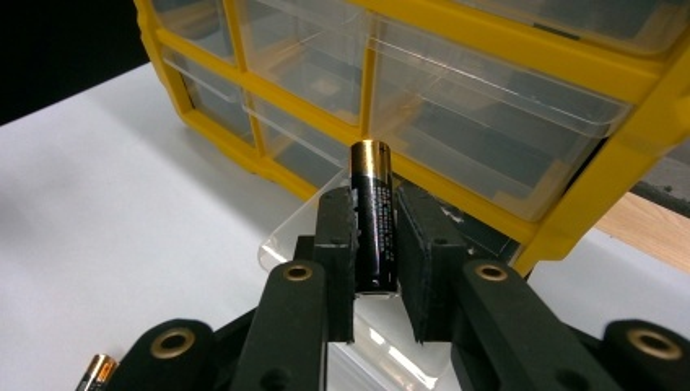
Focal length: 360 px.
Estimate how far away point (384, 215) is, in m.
0.088
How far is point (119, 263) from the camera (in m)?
0.308
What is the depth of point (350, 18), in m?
0.184
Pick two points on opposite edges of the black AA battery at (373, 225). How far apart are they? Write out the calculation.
Actual size: about 4.1 cm
Edge pixels: (369, 140), (377, 292)
Size in pixels = sqrt((377 - 369)^2 + (292 - 140)^2) = 152 px
